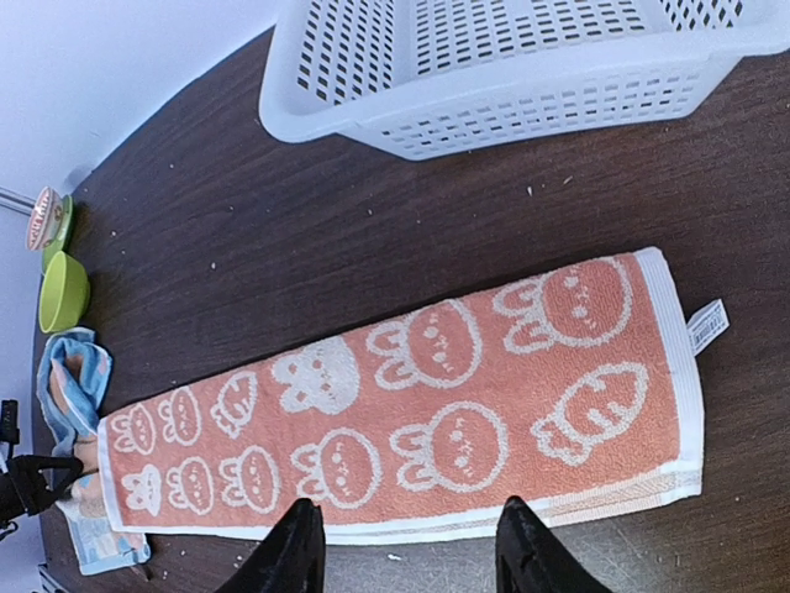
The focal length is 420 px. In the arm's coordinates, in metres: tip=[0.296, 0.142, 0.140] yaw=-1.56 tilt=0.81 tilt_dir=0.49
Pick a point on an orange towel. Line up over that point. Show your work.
Orange towel: pixel (547, 388)
Where the gripper would land: (513, 459)
Offset right in the picture ≈ 0.019 m
Offset up in the picture ≈ 0.035 m
Picture right, in the arm's axes = (cos(yaw), sin(yaw)) = (cos(-1.56), sin(-1.56)) = (0.011, -1.000)
Picture up, in the arm's axes = (-sin(yaw), cos(yaw)) = (1.000, 0.011)
Move = offset right × picture right + offset up × picture up = 0.019 × (0.011, -1.000) + 0.035 × (1.000, 0.011) = (0.035, -0.019) m
New position = tip + move = (0.296, 0.142) + (0.035, -0.019) = (0.331, 0.123) m
Length of the move = √(0.035² + (-0.019)²) = 0.040 m
Already lined up (within 0.02 m)? 0.040 ≥ 0.02, so no
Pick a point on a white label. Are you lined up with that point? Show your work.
White label: pixel (709, 321)
Where the gripper would land: (513, 459)
Offset right in the picture ≈ 0.110 m
Offset up in the picture ≈ 0.058 m
Picture right, in the arm's axes = (cos(yaw), sin(yaw)) = (cos(-1.56), sin(-1.56)) = (0.011, -1.000)
Picture up, in the arm's axes = (-sin(yaw), cos(yaw)) = (1.000, 0.011)
Move = offset right × picture right + offset up × picture up = 0.110 × (0.011, -1.000) + 0.058 × (1.000, 0.011) = (0.059, -0.109) m
New position = tip + move = (0.296, 0.142) + (0.059, -0.109) = (0.355, 0.033) m
Length of the move = √(0.059² + (-0.109)²) = 0.124 m
Lined up (within 0.02 m)? 0.124 ≥ 0.02, so no
